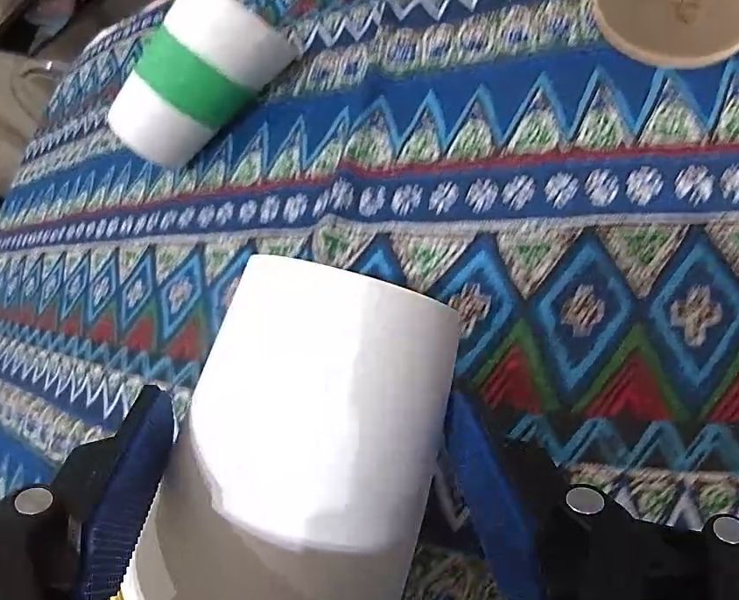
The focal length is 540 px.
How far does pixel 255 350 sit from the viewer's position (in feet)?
0.343

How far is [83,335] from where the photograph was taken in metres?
0.271

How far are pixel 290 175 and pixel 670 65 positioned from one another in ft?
0.546

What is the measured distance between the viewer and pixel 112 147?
34.6 centimetres

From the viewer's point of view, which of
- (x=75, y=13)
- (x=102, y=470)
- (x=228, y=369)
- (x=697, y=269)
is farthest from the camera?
(x=75, y=13)

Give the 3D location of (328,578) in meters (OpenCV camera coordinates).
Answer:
(-0.006, 0.054, 0.093)

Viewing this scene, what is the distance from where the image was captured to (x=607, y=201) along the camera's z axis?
0.514 feet

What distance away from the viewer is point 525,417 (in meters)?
0.147

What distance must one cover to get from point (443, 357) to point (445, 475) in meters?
0.054

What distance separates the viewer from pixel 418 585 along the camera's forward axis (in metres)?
0.142

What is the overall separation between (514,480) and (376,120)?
17.0cm

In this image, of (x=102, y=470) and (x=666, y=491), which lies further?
(x=666, y=491)

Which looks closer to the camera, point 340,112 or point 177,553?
point 177,553

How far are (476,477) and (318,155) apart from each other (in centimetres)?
16.9

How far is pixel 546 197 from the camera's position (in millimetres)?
168

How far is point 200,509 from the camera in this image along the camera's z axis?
0.317 feet

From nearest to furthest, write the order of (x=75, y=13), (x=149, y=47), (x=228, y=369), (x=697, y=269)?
(x=228, y=369), (x=697, y=269), (x=149, y=47), (x=75, y=13)

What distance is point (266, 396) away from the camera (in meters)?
0.101

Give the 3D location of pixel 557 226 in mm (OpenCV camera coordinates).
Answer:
(60, -22, 163)

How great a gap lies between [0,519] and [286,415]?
55 millimetres

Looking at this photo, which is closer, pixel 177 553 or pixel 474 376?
pixel 177 553

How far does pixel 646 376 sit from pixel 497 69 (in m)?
0.131

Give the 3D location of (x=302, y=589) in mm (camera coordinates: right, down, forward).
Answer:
(-11, 55, 91)
